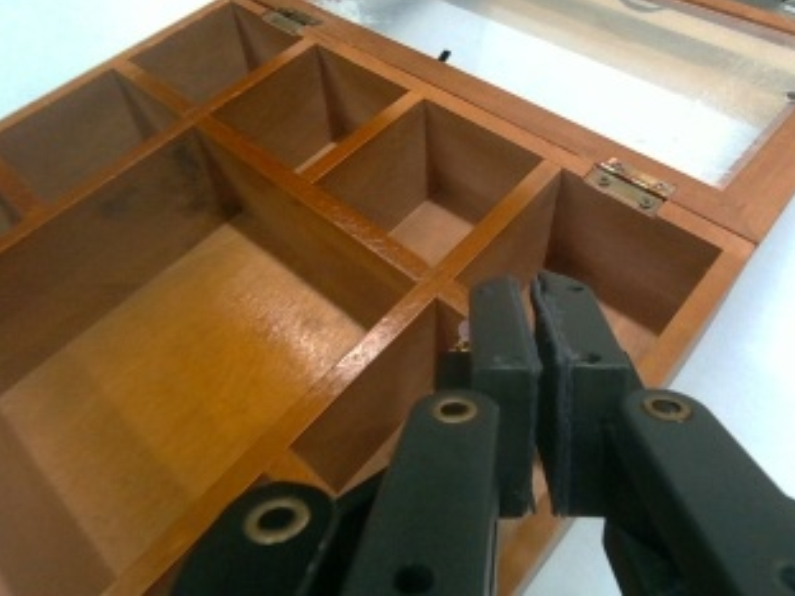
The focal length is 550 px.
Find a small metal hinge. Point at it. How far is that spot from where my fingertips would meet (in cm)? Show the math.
Where the fingertips would meet: at (518, 332), depth ≈ 11.2 cm
Small metal hinge: at (643, 192), depth ≈ 17.7 cm
Ahead = object depth - fingertip depth = 17.7 - 11.2 = 6.5 cm
Right of the fingertips ≈ 4.5 cm
Down from the fingertips ≈ -4.0 cm
Straight-line distance = √(ahead² + right² + down²) = √(6.5² + 4.5² + (-4.0)²) = 8.9 cm
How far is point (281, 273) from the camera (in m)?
0.23
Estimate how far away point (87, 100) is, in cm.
23.4
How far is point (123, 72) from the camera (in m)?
0.23
